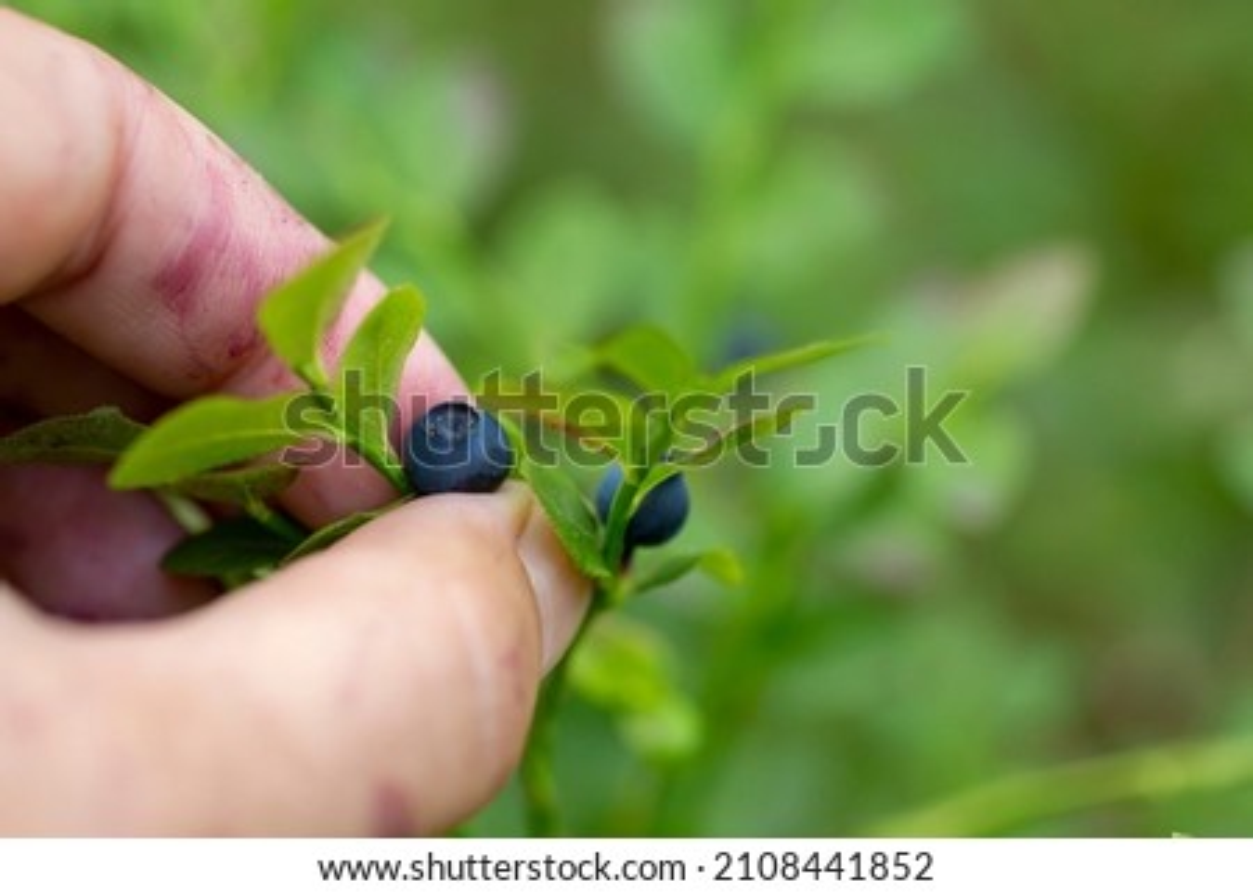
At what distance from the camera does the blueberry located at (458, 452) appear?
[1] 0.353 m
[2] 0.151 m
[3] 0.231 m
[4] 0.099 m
3

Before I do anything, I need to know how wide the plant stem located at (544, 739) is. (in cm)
0.2 cm.

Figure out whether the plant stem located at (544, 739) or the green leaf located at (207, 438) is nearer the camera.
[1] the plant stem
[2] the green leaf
2

